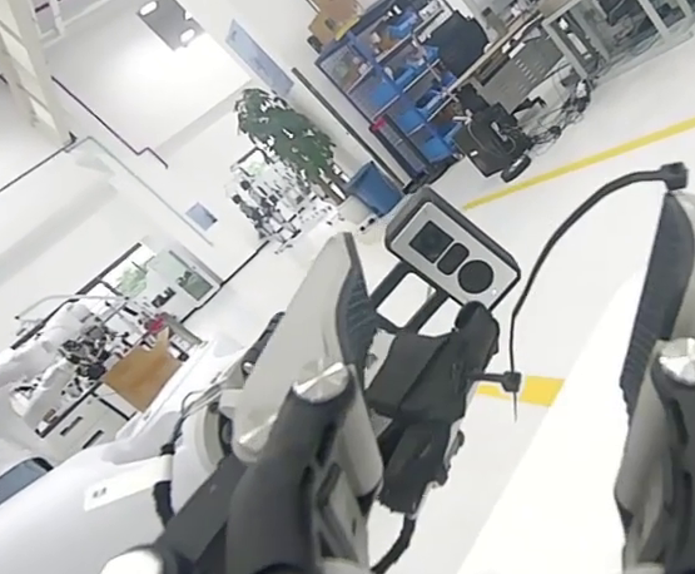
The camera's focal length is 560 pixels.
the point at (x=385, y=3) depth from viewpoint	445 cm
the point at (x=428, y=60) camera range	445 cm
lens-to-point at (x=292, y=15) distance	466 cm
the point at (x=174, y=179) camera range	723 cm
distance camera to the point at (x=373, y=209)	531 cm
